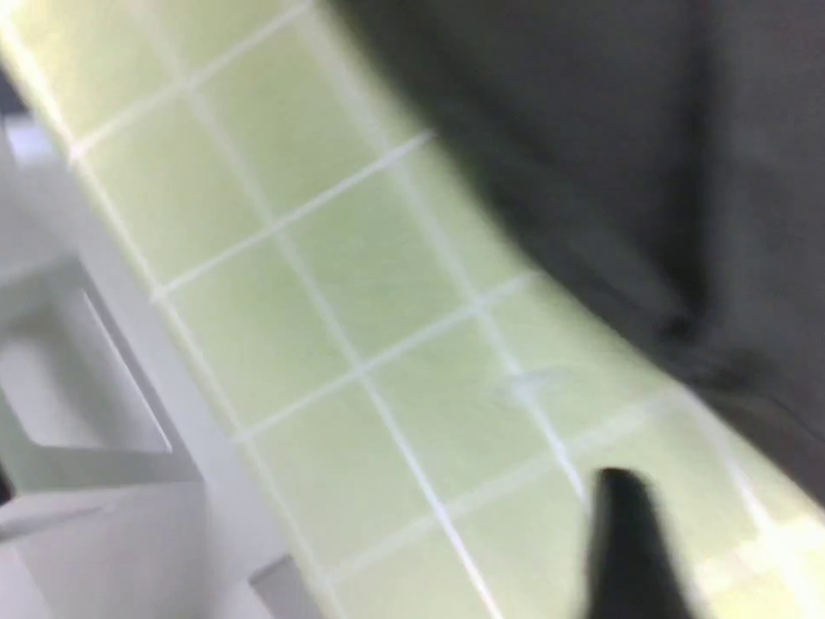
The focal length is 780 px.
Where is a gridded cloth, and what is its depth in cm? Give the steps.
Position in the image: (429, 396)
Edges: (250, 466), (492, 227)
Size in pixels = sqrt((492 - 250)^2 + (466 - 227)^2) = 340 px
Real size ≈ 10.1 cm
Distance from the camera = focal length * real size / size in pixels = 780 * 10.1 / 340 = 23.2 cm
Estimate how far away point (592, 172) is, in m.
0.214
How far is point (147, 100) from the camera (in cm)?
23.1
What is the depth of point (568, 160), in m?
0.215
